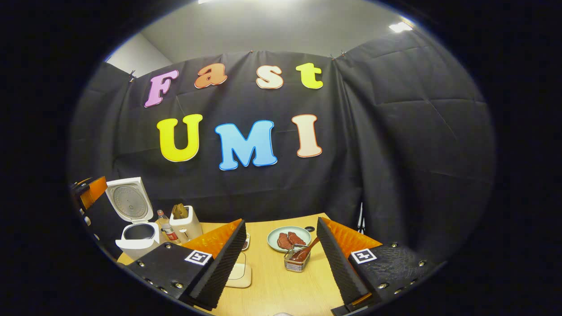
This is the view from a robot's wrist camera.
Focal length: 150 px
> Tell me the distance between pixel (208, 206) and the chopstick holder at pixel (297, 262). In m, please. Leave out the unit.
0.678
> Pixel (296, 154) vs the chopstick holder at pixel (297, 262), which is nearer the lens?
chopstick holder at pixel (297, 262)
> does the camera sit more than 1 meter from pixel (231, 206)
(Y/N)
N.
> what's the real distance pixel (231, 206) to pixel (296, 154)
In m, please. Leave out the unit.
0.561
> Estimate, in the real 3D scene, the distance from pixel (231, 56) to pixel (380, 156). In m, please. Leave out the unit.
1.300
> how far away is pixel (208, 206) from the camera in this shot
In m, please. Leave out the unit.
0.800
